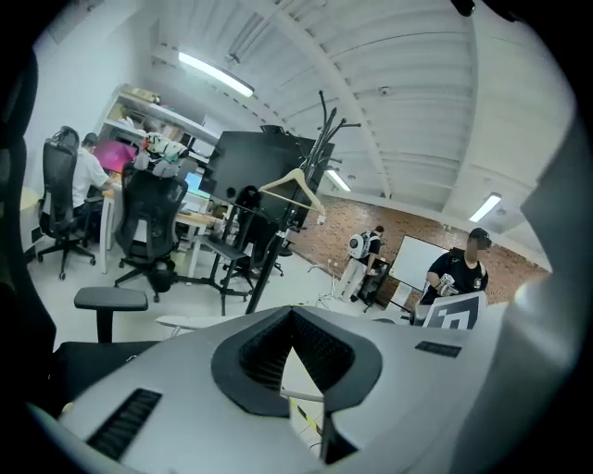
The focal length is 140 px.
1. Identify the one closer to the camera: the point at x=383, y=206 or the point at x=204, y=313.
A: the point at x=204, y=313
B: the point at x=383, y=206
A
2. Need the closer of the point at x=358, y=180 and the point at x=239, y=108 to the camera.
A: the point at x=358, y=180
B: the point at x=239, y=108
B
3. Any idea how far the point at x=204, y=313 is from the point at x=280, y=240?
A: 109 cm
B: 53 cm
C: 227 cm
A
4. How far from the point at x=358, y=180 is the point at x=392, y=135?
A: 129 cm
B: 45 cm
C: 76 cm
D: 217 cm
D
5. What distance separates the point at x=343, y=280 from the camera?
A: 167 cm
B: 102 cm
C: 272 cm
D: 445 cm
C
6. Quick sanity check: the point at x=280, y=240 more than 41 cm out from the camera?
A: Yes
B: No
A
